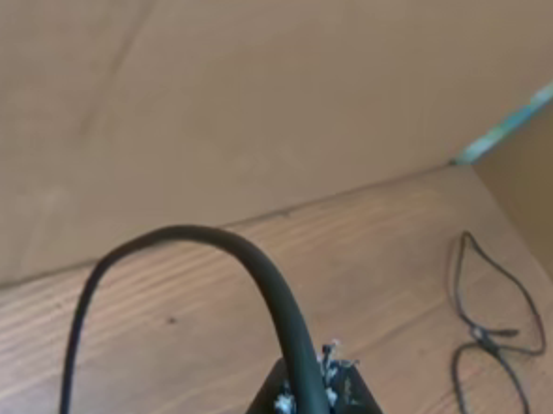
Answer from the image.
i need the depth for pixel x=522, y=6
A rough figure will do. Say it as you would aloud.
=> fifty-two centimetres
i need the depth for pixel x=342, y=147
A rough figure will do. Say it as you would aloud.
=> sixty-one centimetres
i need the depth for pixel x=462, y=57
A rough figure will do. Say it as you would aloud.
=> fifty-six centimetres
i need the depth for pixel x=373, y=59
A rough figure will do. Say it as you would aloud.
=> forty-seven centimetres
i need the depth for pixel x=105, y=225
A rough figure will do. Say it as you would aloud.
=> forty-eight centimetres
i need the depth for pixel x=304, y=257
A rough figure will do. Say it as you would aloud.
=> sixty-six centimetres
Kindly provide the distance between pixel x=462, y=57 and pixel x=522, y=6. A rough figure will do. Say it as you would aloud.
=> seven centimetres
